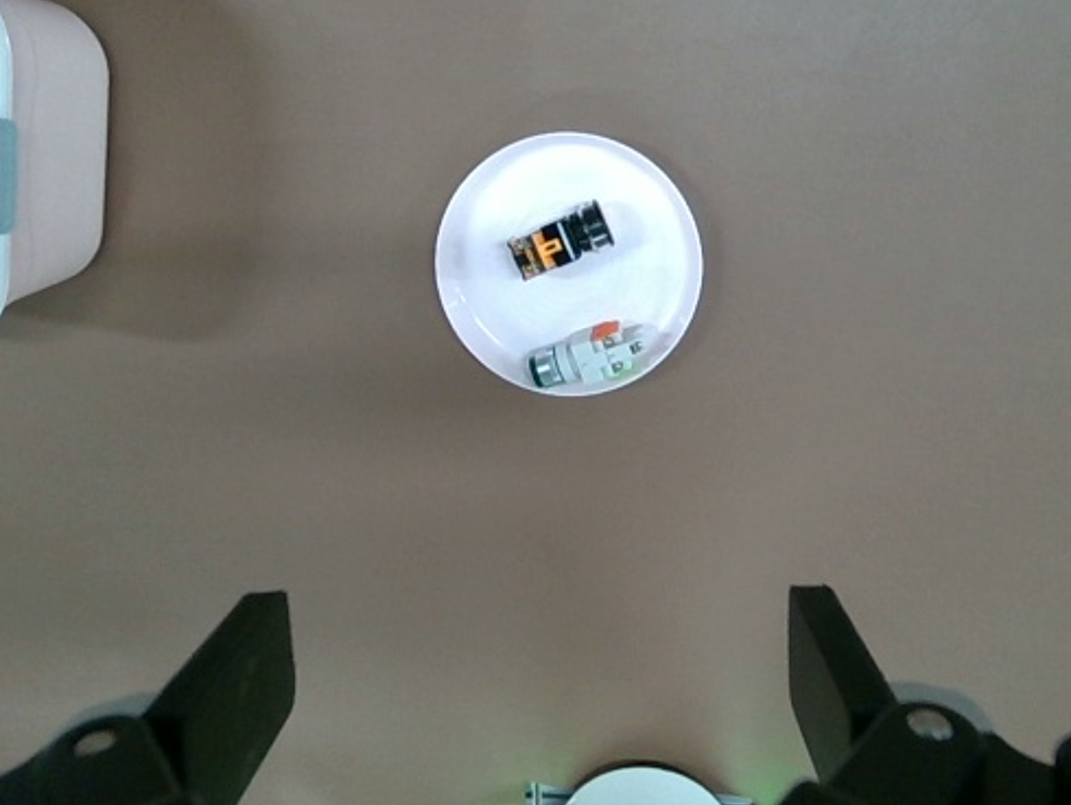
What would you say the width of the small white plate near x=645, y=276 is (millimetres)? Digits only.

183

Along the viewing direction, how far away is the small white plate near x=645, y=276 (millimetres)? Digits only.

589

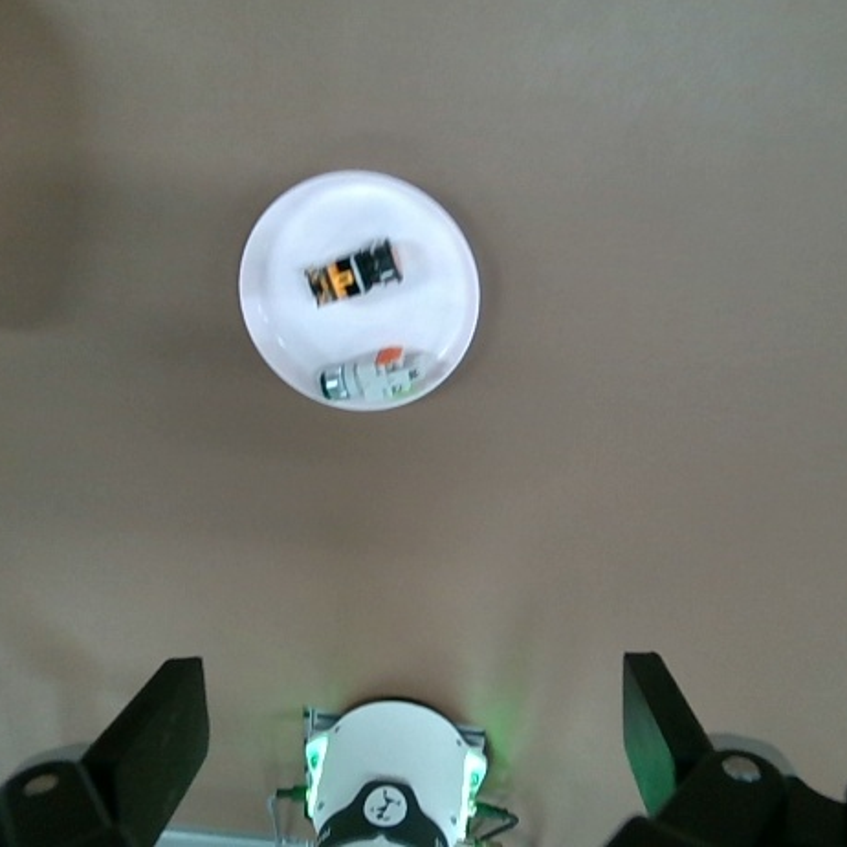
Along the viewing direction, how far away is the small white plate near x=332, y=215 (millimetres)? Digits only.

528

